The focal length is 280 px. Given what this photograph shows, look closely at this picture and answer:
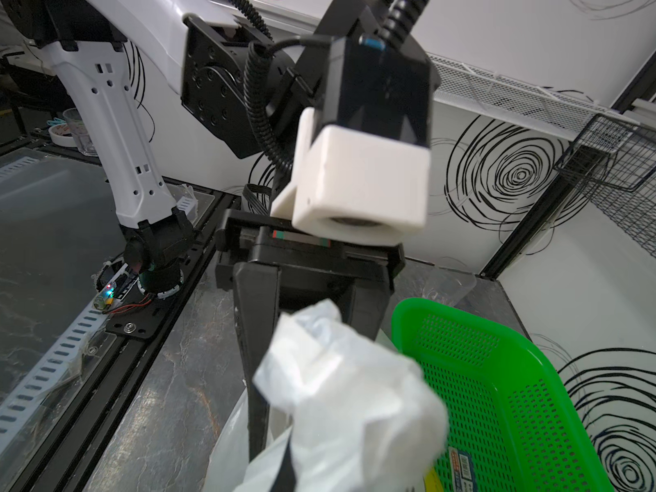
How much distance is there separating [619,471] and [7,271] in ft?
3.359

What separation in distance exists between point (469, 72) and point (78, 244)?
75.7cm

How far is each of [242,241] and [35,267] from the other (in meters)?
0.542

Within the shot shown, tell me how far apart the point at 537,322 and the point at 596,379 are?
0.144m

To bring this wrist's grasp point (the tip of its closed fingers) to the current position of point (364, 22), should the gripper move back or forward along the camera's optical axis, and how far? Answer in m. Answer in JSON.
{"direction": "forward", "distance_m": 0.042}

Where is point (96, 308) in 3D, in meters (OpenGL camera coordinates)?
(-0.350, -0.088, -0.401)

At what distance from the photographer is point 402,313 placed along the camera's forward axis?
454mm

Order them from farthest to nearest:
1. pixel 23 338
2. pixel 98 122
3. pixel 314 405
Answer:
pixel 23 338, pixel 98 122, pixel 314 405

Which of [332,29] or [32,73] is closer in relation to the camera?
[332,29]

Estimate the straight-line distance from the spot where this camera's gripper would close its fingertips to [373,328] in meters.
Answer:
0.046

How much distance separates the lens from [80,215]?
1.777 feet

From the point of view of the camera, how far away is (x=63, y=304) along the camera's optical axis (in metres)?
0.410

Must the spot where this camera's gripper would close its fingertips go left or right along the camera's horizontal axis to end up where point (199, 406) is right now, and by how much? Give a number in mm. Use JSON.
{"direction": "left", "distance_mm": 171}

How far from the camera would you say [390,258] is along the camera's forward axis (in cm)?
15.4

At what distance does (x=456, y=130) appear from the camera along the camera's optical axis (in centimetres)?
60.2

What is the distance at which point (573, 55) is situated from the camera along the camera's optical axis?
1.672 feet

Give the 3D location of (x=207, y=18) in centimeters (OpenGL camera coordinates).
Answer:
(-8.1, 14.3, -18.1)

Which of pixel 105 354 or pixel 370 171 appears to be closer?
pixel 370 171

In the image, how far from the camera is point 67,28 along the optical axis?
0.842ft

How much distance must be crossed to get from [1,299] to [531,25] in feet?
3.112

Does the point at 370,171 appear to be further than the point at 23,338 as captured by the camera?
No

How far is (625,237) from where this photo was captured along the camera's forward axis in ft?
1.749

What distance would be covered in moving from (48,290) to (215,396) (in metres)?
0.316

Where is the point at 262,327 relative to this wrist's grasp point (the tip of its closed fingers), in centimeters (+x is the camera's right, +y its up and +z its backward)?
(-2.5, 1.7, -2.2)

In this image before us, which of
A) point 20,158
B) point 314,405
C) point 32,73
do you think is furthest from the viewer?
point 32,73

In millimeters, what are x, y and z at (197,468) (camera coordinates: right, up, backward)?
(-156, -247, -322)

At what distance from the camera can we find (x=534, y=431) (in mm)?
418
